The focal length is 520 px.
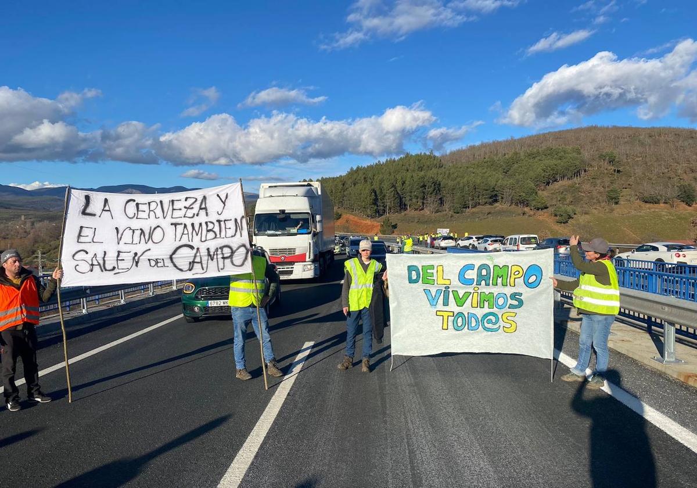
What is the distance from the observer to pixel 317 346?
28.4 ft

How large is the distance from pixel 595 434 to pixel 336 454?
230cm

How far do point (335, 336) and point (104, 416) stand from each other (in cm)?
463

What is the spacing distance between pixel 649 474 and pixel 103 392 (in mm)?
5784

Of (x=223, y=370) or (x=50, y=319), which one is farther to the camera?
(x=50, y=319)

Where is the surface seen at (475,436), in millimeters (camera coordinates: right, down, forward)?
(1128, 1699, 4629)

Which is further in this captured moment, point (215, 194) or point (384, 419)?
point (215, 194)

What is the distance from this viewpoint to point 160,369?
7418 millimetres

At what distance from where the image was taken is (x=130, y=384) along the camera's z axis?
6688 millimetres

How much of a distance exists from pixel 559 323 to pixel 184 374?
6995 mm

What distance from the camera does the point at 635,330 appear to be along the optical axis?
9.08 metres

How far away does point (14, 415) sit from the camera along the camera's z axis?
18.3ft

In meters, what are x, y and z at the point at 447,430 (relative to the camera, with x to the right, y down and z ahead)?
(0.91, 1.70, 4.78)

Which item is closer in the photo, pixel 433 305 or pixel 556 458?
pixel 556 458

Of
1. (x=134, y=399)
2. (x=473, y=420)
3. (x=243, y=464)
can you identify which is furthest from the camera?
(x=134, y=399)

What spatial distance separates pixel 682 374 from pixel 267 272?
5.38m

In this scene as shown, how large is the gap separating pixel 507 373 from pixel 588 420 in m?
1.76

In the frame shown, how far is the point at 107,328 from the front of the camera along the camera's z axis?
38.0 feet

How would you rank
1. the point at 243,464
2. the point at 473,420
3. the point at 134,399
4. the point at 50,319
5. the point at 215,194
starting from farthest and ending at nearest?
1. the point at 50,319
2. the point at 215,194
3. the point at 134,399
4. the point at 473,420
5. the point at 243,464

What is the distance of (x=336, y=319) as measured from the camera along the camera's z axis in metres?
11.5

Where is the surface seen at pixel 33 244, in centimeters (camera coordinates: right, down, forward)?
(-2185, 6, 3628)

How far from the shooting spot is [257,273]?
7.02 metres

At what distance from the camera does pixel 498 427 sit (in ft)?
15.9
